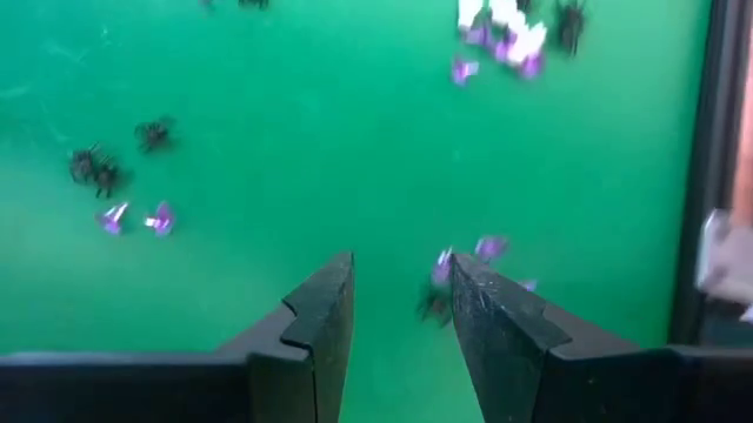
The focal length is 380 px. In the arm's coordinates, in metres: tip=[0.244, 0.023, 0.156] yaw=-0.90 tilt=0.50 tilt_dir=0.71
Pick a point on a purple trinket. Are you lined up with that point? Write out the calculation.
Purple trinket: at (160, 222)
Going straight down, the gripper lands at: (391, 267)
Offset right in the image ≈ -0.170 m
Offset up in the image ≈ 0.032 m
Image right, in the arm's axes = (cos(yaw), sin(yaw)) = (cos(-0.90), sin(-0.90)) = (0.622, -0.783)
Image up, in the arm's axes = (-sin(yaw), cos(yaw)) = (0.783, 0.622)
Move = offset right × image right + offset up × image up = -0.170 × (0.622, -0.783) + 0.032 × (0.783, 0.622) = (-0.081, 0.153) m
Target = tip + move = (0.244, 0.023) + (-0.081, 0.153) = (0.163, 0.176) m
Distance to move = √((-0.081)² + 0.153²) = 0.173 m
Lined up (within 0.02 m)? 0.173 ≥ 0.02, so no
